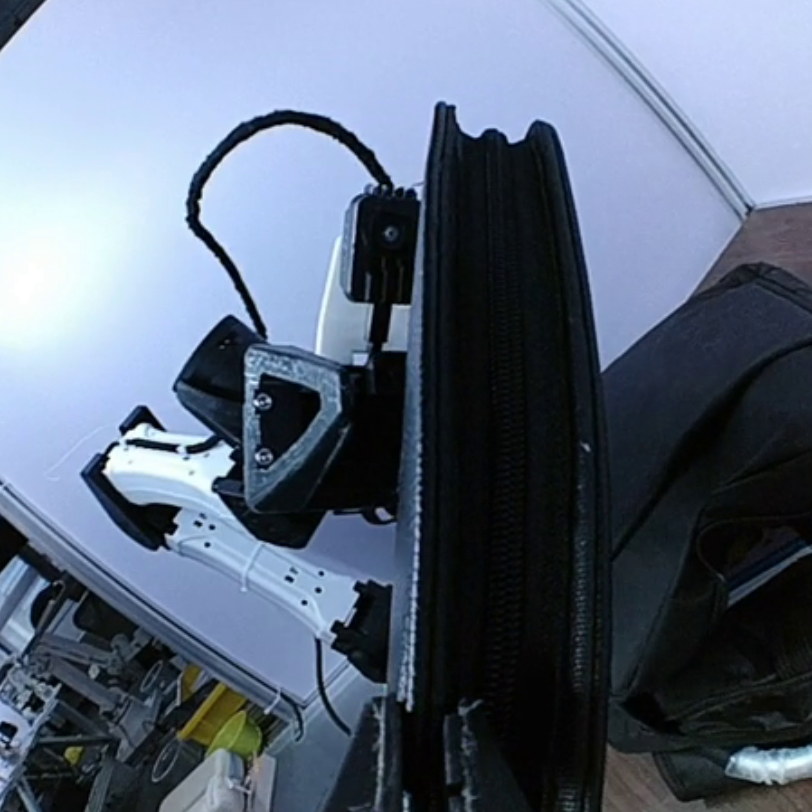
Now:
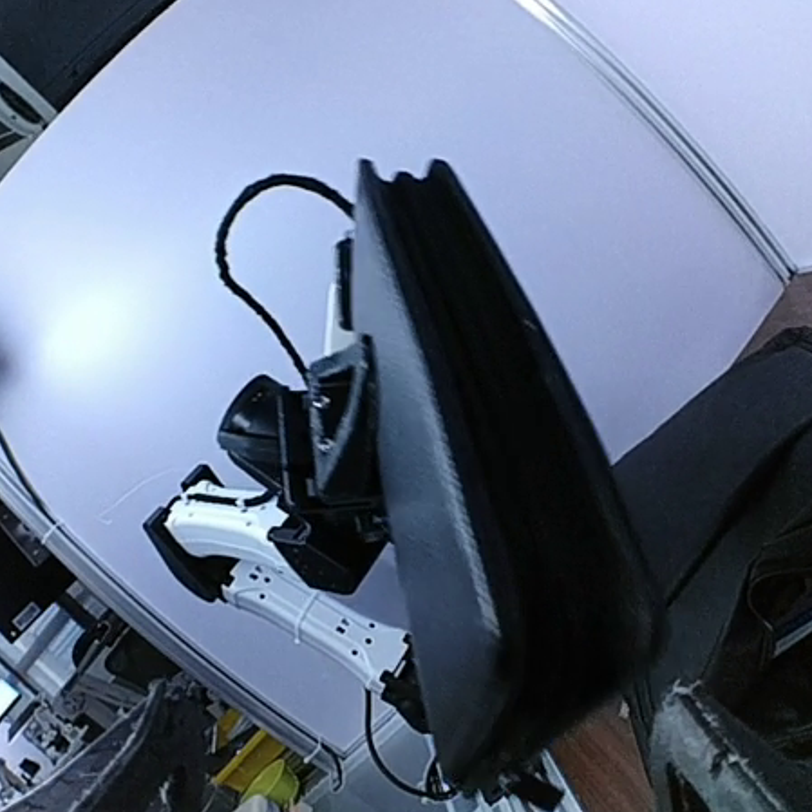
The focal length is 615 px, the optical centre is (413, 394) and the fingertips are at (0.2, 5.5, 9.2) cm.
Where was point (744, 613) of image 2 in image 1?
[694, 564]
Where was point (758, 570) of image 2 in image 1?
[708, 518]
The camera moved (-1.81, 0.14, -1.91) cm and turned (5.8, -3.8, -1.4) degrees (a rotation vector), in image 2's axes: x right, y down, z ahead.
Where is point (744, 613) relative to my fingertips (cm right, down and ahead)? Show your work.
In image 1: (694, 564)
Lens distortion: too large to triangulate
Depth ≈ 28.3 cm
Right of the camera ≈ 17.8 cm
Down from the camera ≈ 11.8 cm
From the fingertips = (right, down, depth) - fingertips = (17.8, 11.8, 28.3) - (0.2, 5.5, 9.2) = (17.6, 6.3, 19.1) cm
Between the fingers? no
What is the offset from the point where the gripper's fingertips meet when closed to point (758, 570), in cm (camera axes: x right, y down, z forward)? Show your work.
In image 1: (708, 518)
Lens distortion: too large to triangulate
Depth ≈ 27.2 cm
Right of the camera ≈ 17.7 cm
Down from the camera ≈ 9.0 cm
From the fingertips = (right, down, depth) - fingertips = (17.7, 9.0, 27.2) - (0.2, 5.5, 9.2) = (17.5, 3.5, 18.0) cm
Between the fingers? no
